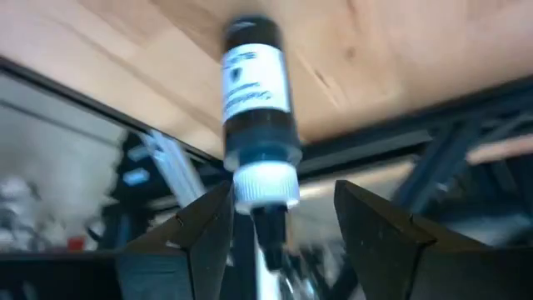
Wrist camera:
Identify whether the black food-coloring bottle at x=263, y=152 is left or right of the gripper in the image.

left

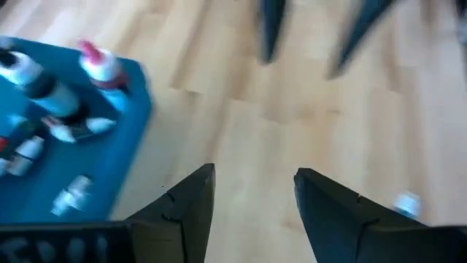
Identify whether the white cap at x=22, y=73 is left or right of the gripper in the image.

left

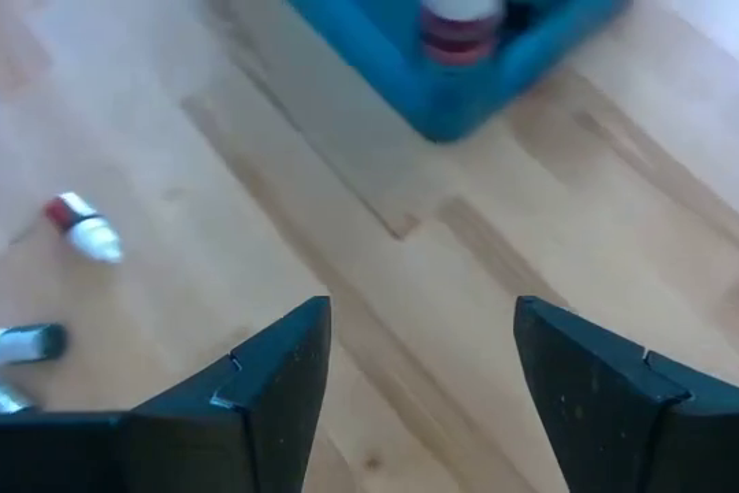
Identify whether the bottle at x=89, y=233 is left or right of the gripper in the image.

left

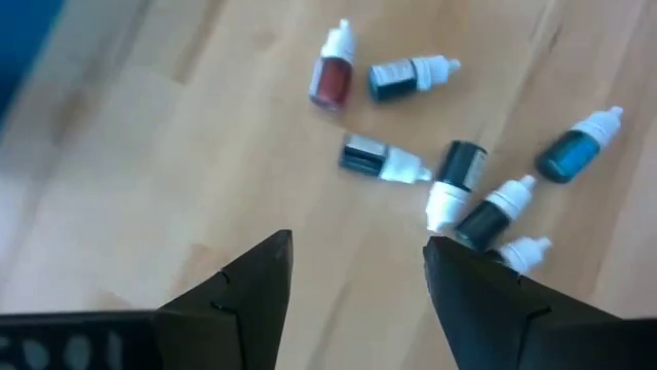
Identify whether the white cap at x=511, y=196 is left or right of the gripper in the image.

right

